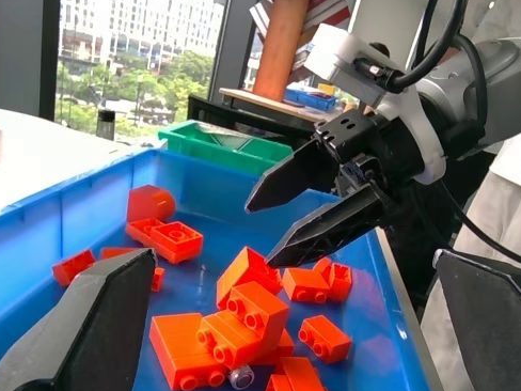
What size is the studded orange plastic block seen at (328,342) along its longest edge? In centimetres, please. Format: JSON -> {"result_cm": 3.6}
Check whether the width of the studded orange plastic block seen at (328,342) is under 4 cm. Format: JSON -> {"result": true}
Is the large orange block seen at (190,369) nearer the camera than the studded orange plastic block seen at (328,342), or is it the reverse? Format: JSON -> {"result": "large orange block"}
